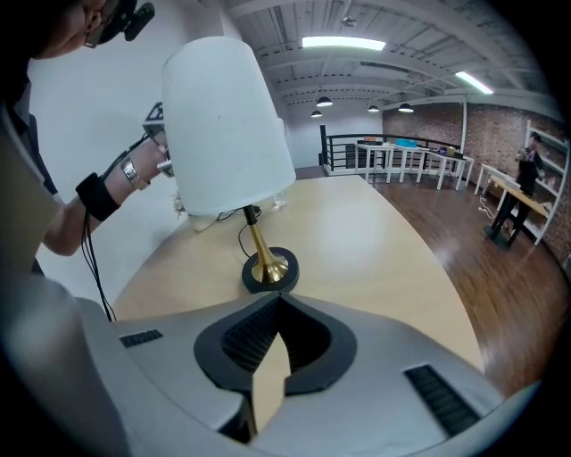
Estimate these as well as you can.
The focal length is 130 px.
distance the surface at (400,178) to the surface at (188,263) - 369 cm
the surface at (282,238) camera range - 40 cm
point-to-point distance the surface at (282,238)–the surface at (295,109) - 616 cm
camera range to the surface at (400,178) - 230 cm
